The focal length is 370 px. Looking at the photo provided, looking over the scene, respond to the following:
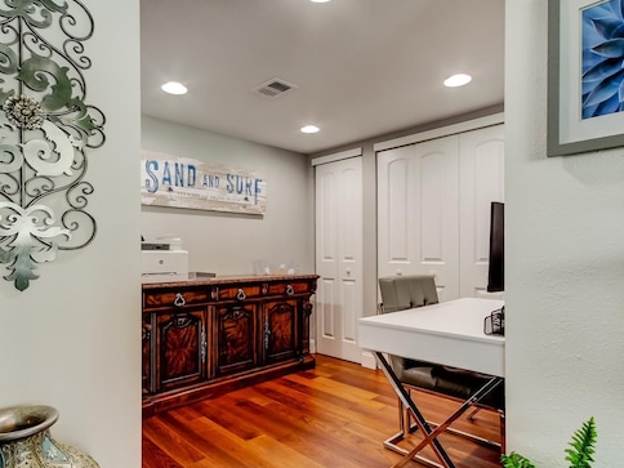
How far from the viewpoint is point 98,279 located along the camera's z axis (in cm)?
117

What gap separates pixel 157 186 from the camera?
3.14m

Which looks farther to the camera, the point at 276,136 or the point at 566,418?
the point at 276,136

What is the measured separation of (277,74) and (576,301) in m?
2.02

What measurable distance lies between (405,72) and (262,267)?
2286 mm

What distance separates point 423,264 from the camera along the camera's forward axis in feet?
11.4

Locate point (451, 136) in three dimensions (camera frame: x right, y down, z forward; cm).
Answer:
(122, -86, 333)

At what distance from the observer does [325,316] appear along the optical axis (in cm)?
425

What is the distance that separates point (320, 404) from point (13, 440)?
7.46 ft

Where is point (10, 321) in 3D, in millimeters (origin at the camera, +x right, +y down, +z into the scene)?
(-848, 247, 998)

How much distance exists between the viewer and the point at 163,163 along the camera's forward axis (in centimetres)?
317

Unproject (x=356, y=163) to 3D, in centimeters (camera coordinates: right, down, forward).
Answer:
(47, -76, 404)

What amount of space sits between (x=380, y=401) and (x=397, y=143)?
7.64 feet

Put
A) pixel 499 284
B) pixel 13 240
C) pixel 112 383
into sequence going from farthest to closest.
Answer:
pixel 499 284
pixel 112 383
pixel 13 240

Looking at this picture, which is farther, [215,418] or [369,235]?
[369,235]

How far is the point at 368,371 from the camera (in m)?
3.64

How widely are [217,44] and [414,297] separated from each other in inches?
74.0

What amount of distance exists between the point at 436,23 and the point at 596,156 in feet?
3.79

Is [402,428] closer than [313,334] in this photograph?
Yes

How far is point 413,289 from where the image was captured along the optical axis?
2.37 m

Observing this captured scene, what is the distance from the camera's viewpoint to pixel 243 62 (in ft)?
7.30

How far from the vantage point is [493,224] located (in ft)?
5.35

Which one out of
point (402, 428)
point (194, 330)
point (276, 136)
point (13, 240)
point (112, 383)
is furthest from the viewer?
point (276, 136)
